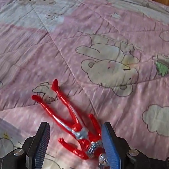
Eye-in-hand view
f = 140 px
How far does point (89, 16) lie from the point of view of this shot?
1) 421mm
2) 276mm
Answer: 2)
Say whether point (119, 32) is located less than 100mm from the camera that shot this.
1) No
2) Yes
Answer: 1)
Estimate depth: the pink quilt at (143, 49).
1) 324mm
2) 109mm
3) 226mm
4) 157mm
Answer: 3)
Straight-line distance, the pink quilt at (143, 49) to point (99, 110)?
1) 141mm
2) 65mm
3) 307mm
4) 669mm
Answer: 1)
